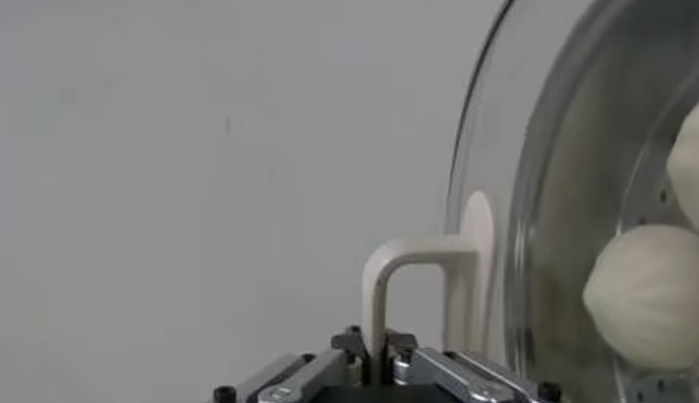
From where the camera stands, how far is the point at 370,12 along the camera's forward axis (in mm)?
504

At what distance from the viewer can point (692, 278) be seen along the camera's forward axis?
0.739ft

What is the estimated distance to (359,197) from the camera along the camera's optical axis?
0.511 m

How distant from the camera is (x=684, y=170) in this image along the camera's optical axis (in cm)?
18.8

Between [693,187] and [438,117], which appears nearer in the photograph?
[693,187]

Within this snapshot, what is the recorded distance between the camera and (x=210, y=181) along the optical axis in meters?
0.514

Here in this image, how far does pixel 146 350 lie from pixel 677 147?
51.6 cm

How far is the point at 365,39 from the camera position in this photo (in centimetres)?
50.5

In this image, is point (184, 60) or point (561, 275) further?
point (184, 60)

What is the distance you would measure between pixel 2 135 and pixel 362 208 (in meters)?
0.396

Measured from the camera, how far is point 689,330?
0.733 feet

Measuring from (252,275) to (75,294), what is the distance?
0.199 metres

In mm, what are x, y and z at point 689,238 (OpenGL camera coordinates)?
(166, -18, -238)

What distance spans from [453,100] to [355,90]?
10.1cm

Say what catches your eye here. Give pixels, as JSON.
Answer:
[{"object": "lid", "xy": [505, 169]}]

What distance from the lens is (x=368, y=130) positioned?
0.508 m

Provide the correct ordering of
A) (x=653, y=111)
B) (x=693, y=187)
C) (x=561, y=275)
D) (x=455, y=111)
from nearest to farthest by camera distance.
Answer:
(x=693, y=187), (x=653, y=111), (x=561, y=275), (x=455, y=111)

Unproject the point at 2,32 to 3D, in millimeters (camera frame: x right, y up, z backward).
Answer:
(-367, 178, -518)
